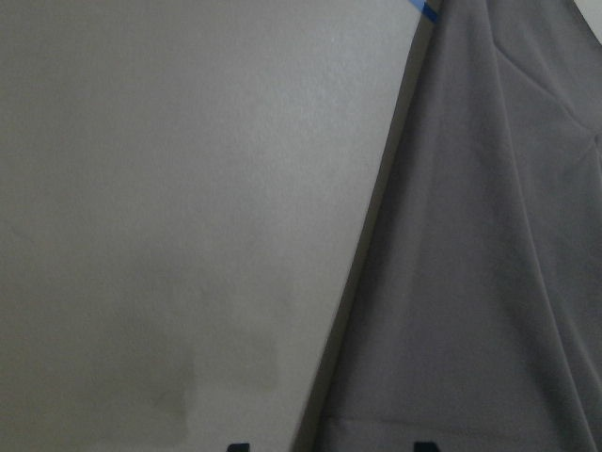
Query: How far off is the surface at x=470, y=37 from the surface at x=202, y=176, in cm?
Result: 23.0 cm.
Query: What's the depth of the surface at x=413, y=92 in this frame, in cm?
Result: 26.6 cm.
Query: Distance of the surface at x=90, y=363 from the lens, in cm?
Result: 15.4 cm.
